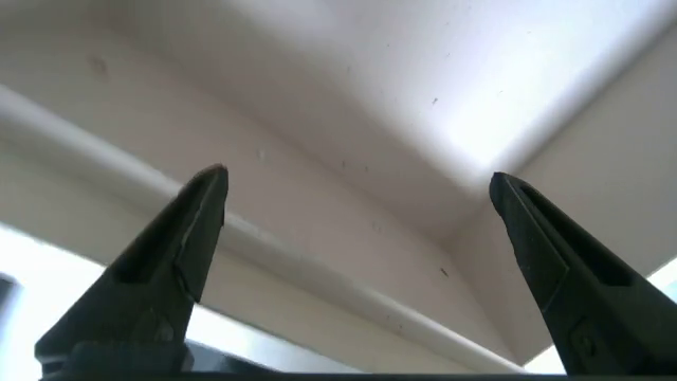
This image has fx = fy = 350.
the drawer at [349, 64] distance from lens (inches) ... 9.9
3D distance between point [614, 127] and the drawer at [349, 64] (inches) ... 7.8
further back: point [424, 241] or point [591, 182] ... point [424, 241]
